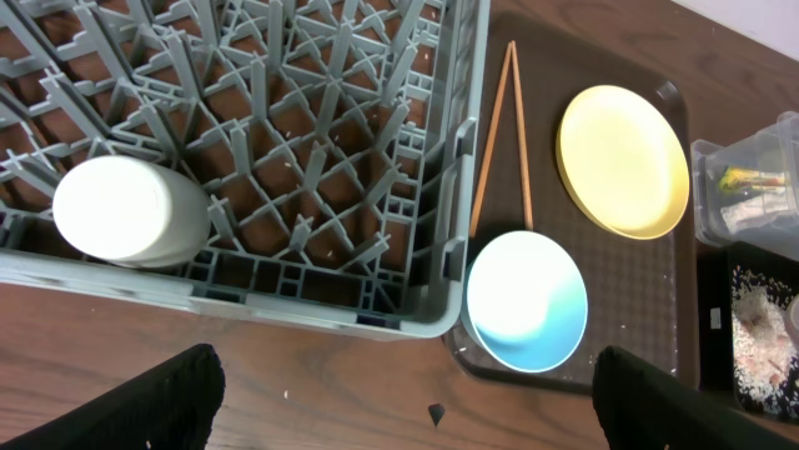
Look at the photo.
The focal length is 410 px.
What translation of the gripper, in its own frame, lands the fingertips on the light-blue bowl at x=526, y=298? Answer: Right by 0.119 metres, then down by 0.162 metres, then forward by 0.250 metres.
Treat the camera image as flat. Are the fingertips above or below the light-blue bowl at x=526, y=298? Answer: Below.
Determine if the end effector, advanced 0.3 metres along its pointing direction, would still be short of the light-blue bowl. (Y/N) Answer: N.
